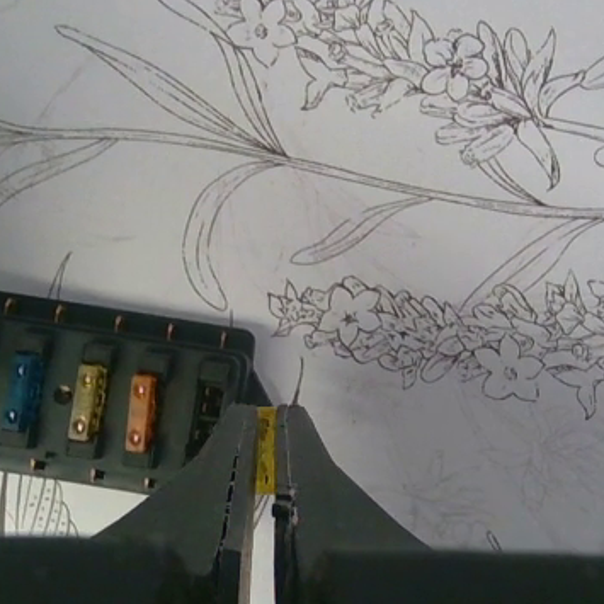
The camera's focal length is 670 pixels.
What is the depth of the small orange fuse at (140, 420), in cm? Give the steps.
True size ≈ 1.9 cm
Opposite edges: (138, 450), (145, 372)
Size in pixels = √((145 - 138)² + (450 - 372)²) = 78 px
Depth = focal length · true size / size in pixels = 670 · 1.9 / 78 = 16.3 cm
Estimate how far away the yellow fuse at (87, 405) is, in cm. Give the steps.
True size ≈ 2.0 cm
Opposite edges: (82, 442), (94, 365)
Size in pixels = √((94 - 82)² + (442 - 365)²) = 78 px
Depth = focal length · true size / size in pixels = 670 · 2.0 / 78 = 17.2 cm
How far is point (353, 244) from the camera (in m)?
0.206
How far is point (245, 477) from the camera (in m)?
0.102
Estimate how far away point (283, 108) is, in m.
0.208
